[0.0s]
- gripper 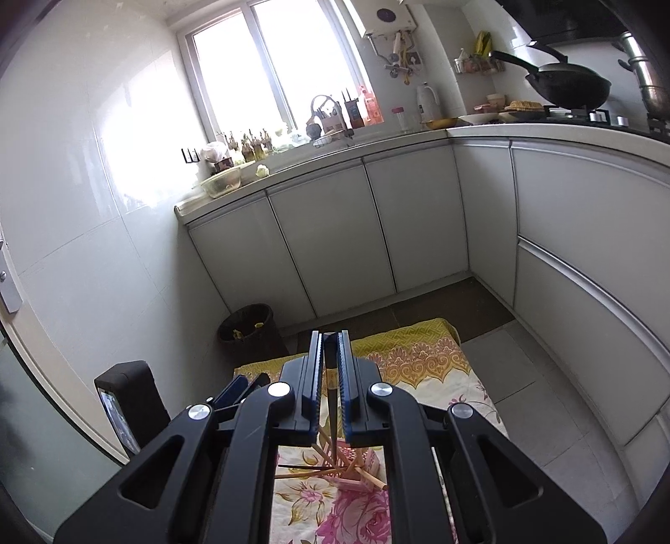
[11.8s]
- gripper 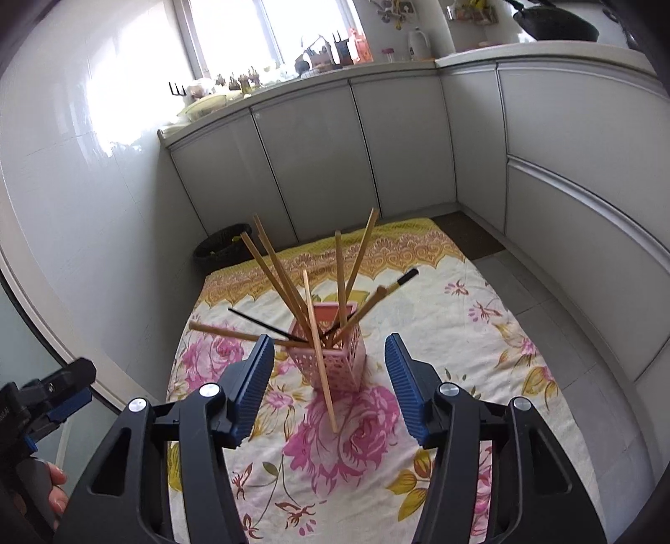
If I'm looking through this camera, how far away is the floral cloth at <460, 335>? 33 centimeters.
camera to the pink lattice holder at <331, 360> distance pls 27 centimeters.
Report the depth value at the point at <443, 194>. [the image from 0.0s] 99 centimeters.
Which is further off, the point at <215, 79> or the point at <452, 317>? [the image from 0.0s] The point at <215, 79>.
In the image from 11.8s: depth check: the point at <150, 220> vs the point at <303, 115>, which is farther The point at <303, 115>.
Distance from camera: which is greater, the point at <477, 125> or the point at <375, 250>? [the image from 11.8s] The point at <477, 125>.
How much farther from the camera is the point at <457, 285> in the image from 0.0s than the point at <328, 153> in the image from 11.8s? 26 centimeters.
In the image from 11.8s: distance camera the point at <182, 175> 92 centimeters.
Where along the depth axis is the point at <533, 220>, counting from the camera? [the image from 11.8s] 61 centimeters.
